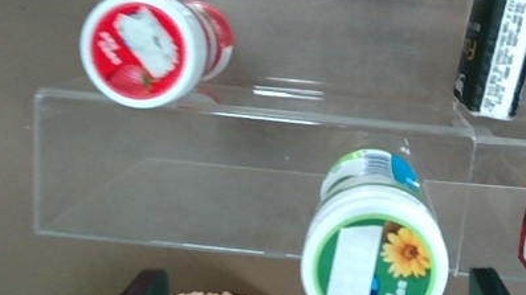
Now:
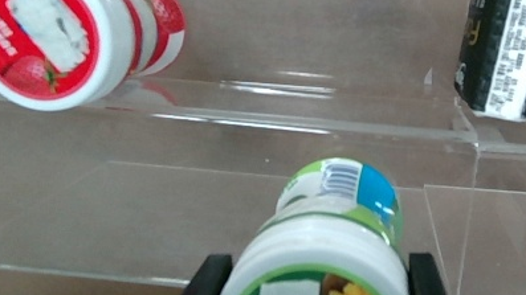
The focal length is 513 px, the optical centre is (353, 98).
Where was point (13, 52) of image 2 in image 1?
[118, 61]
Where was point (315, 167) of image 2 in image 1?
[352, 156]
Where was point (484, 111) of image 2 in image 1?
[479, 112]
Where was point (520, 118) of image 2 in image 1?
[507, 117]
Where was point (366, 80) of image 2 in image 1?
[380, 88]
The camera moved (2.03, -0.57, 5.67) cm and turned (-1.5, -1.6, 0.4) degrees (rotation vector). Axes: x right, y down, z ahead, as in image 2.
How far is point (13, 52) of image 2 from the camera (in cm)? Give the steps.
Match in image 1: (118, 61)
Lens distortion: small
With the camera's turn undone = (118, 61) rotated by (1.5, 1.6, -0.4) degrees = (134, 50)
Shift in x = 134 - 13 = 121 px
Pixels from centre = 134 - 353 = -219 px
Depth = (focal length * move right - pixels from centre * move ahead) / shift = (513 * 2.03 - (-219) * 5.67) / 121 = (1041.39 - (-1241.73)) / 121 = 2283.12 / 121 = 18.9 cm
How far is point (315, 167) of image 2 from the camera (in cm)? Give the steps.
Match in image 1: (352, 156)
Lens distortion: small
With the camera's turn undone = (352, 156) rotated by (1.5, 1.6, -0.4) degrees = (367, 142)
Shift in x = 367 - 315 = 52 px
Pixels from centre = 367 - 353 = 14 px
Depth = (focal length * move right - pixels from centre * move ahead) / shift = (513 * 2.03 - 14 * 5.67) / 52 = (1041.39 - 79.38) / 52 = 962.01 / 52 = 18.5 cm
